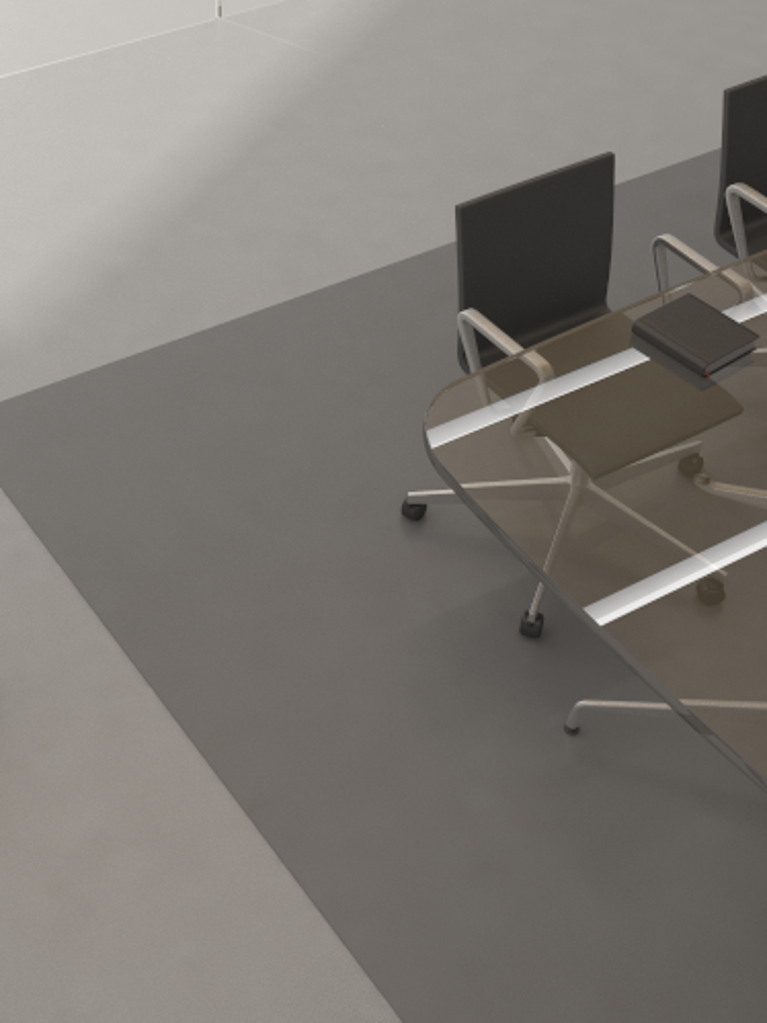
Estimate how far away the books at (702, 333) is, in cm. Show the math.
Opposite edges: (646, 313), (734, 365)
True size ~ 19.8 cm
Apparent size = sqrt((734 - 646)**2 + (365 - 313)**2) = 102 px
Focal length ~ 1820 px
Depth = focal length * true size / apparent size = 1820 * 19.8 / 102 = 353.3 cm
